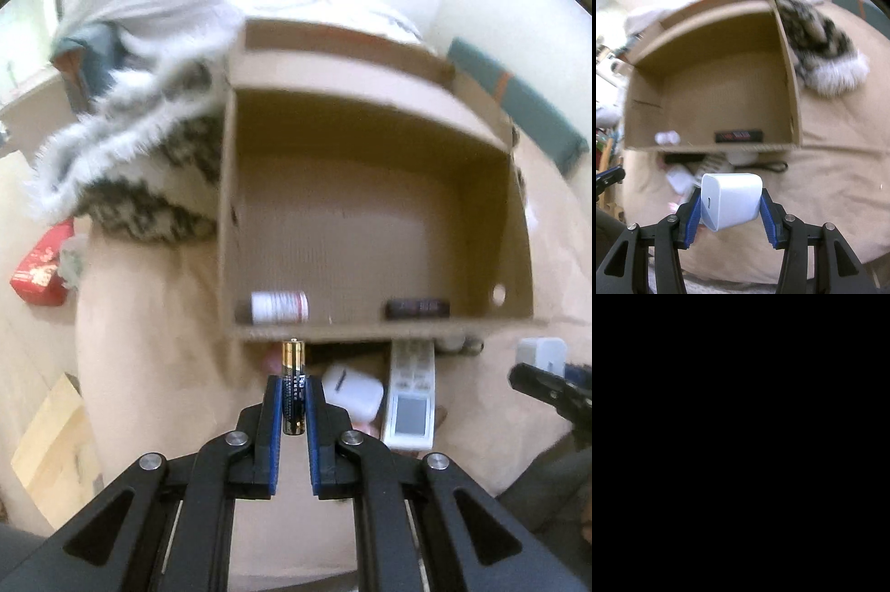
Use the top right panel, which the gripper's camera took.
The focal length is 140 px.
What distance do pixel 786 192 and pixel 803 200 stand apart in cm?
2.8

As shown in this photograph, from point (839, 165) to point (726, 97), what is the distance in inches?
8.70

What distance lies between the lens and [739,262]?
15.6 cm

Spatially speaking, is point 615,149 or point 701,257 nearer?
point 701,257

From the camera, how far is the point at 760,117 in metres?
0.225

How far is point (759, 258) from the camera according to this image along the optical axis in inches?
6.00

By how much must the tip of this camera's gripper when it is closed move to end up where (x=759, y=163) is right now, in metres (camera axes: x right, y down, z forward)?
(0.033, -0.021, 0.081)

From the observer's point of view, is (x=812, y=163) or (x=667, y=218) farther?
(x=812, y=163)

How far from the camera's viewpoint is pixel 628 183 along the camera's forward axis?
264 millimetres

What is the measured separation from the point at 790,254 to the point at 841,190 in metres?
0.169

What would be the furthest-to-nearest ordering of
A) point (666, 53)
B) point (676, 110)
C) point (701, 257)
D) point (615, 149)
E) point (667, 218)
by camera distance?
point (615, 149) > point (676, 110) > point (666, 53) > point (701, 257) > point (667, 218)

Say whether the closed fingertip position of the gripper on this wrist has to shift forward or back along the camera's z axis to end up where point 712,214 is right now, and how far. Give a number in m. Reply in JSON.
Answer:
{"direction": "back", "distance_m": 0.041}

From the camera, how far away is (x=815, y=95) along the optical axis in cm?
22.5

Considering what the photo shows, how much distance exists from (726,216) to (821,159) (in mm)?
166

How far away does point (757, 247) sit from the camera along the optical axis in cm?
16.1

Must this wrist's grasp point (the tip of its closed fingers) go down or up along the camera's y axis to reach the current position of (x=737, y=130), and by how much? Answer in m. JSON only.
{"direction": "up", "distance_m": 0.074}

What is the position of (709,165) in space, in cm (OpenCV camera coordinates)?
(-5.0, 2.8, 20.7)

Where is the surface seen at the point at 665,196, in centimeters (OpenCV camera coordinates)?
(-14.9, 9.4, 22.4)

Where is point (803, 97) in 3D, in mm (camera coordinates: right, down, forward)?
(113, -92, 229)

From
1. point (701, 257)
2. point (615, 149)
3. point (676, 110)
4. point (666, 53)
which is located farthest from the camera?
point (615, 149)

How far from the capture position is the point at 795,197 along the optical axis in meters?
0.176

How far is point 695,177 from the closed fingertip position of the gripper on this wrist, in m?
0.102

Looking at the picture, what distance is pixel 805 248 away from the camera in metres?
0.048

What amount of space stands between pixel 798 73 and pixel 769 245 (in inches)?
10.92

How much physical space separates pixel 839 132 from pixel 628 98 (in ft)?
1.272

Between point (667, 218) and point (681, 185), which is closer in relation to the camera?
point (667, 218)

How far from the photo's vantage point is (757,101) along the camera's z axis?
227 mm
